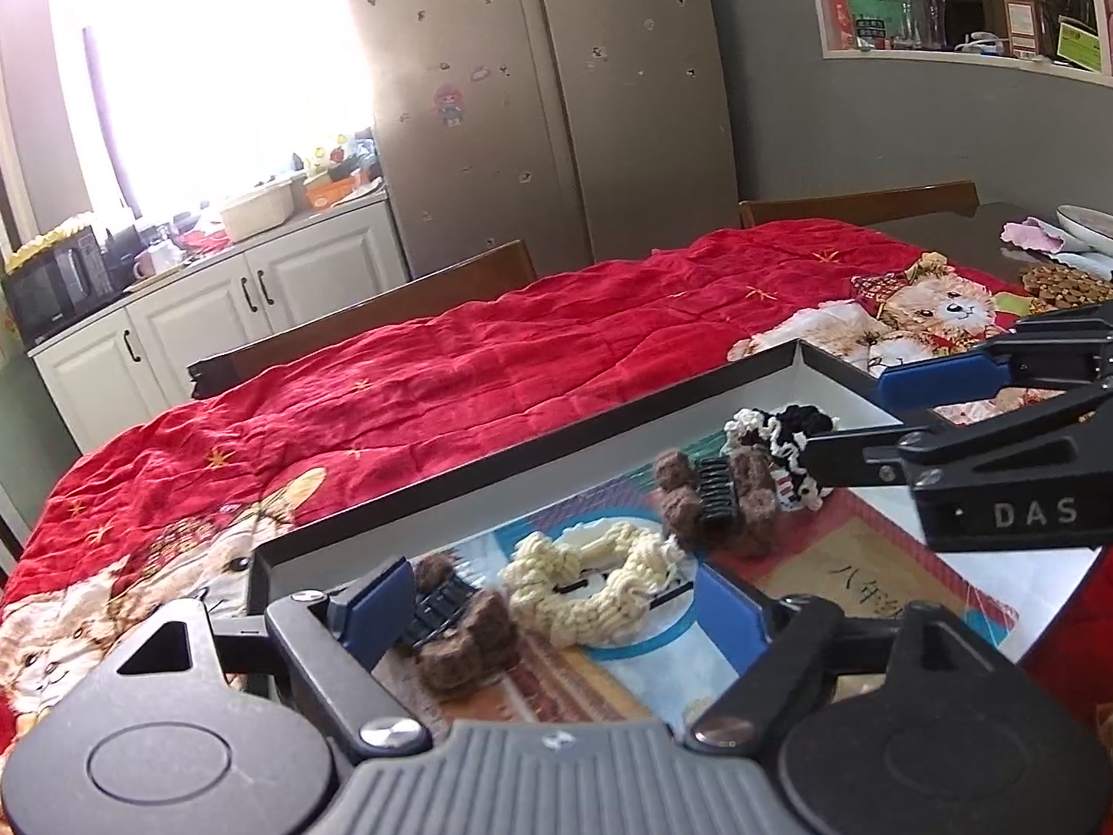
Input: Distance of the fridge seen at <551, 105> from the lens? [mm] Answer in JSON.
Output: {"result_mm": 1209}
Input: How far does the cream scrunchie lie from the point of view of this shot? [mm] Answer in JSON.
Output: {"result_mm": 221}
Input: The cream scrunchie: how long? [mm] Answer in JSON.
Output: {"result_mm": 63}
